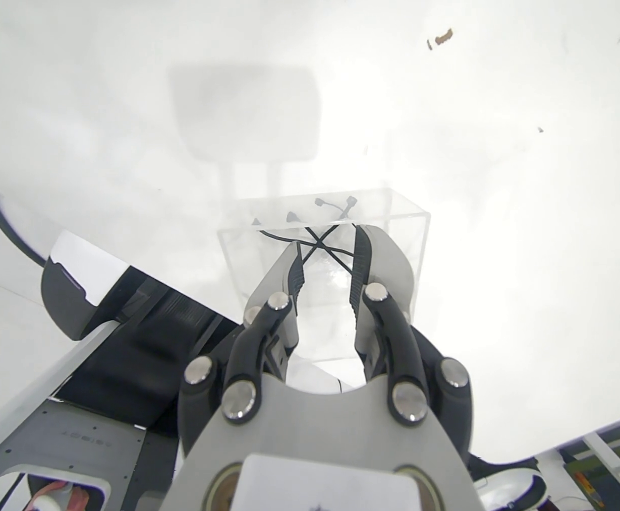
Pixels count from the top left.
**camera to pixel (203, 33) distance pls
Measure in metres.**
Approx. 0.097 metres

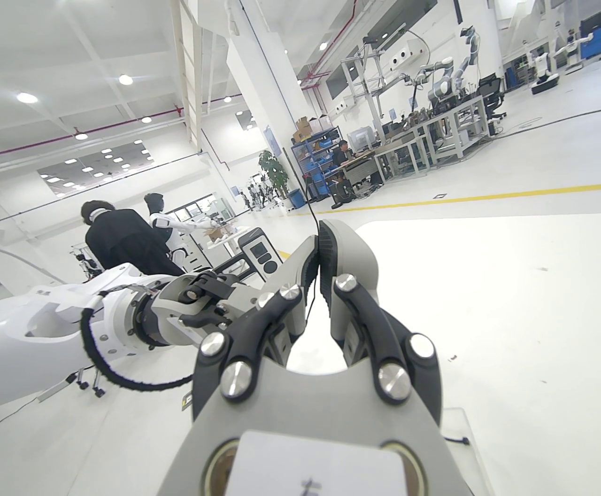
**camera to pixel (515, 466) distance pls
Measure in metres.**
Approx. 0.167 metres

